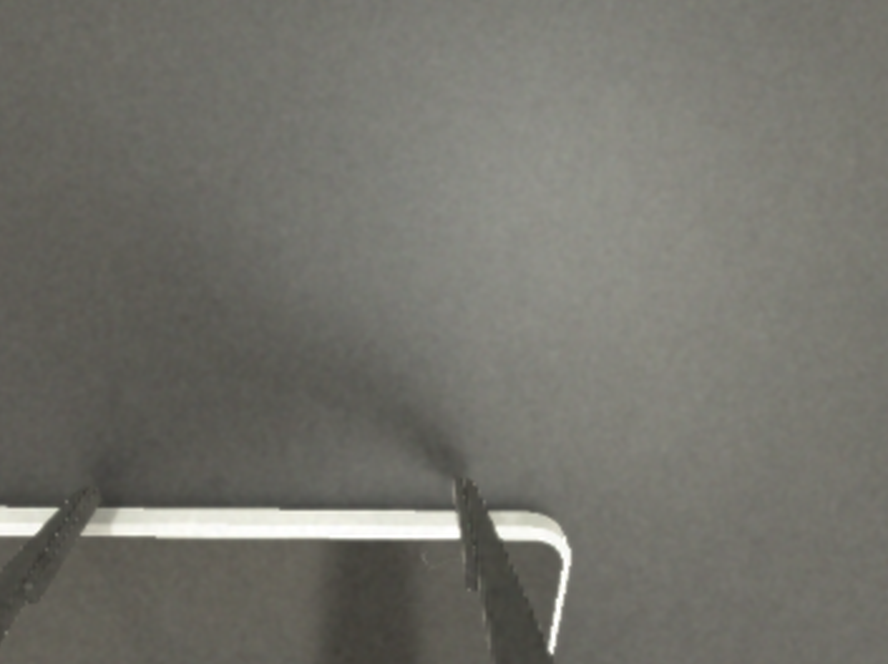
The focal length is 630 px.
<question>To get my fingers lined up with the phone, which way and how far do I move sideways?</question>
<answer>left 0.5 inches</answer>
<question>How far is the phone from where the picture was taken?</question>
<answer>approx. 5.9 inches</answer>
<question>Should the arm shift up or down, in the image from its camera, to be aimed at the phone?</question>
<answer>down</answer>
